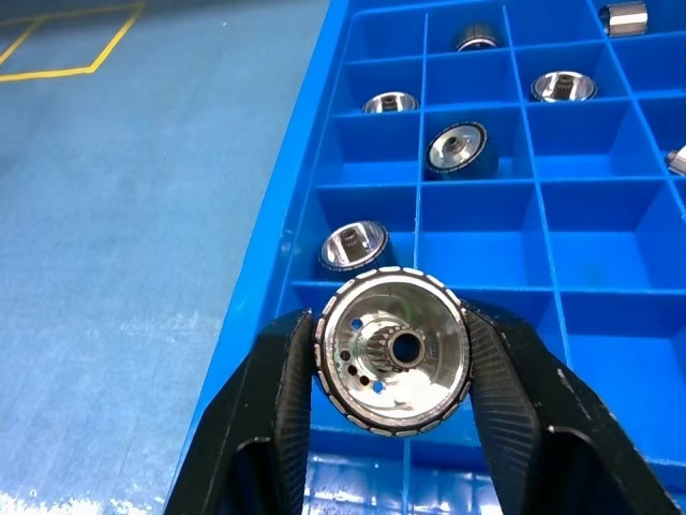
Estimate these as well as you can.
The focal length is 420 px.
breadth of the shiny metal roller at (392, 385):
1.3 inches
